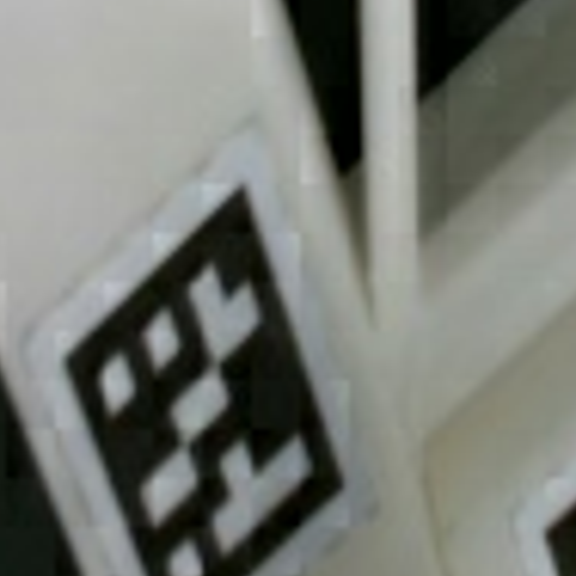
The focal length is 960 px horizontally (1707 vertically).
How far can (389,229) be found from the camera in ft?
0.327

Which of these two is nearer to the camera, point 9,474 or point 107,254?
point 107,254

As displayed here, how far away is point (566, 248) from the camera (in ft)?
0.329

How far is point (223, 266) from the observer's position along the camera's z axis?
92 mm

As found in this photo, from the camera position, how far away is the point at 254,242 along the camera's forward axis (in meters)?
0.091

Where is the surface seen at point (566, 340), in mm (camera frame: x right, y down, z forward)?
(29, 3, 100)

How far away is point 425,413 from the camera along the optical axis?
10.3 centimetres

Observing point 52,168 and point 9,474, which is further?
point 9,474

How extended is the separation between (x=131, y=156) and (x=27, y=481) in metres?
0.115

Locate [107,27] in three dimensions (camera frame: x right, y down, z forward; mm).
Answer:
(-16, -13, 88)

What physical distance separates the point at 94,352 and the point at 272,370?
0.017 m

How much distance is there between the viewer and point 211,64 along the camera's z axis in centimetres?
8.8

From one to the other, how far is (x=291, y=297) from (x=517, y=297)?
26mm

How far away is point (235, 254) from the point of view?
0.300ft

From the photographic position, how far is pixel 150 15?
0.088 metres

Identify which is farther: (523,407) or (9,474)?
(9,474)

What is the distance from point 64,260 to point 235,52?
0.76 inches

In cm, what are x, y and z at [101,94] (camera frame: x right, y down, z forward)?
(-1.7, -1.0, 8.9)

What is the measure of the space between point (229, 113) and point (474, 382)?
32 millimetres

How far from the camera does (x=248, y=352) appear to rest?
0.093m
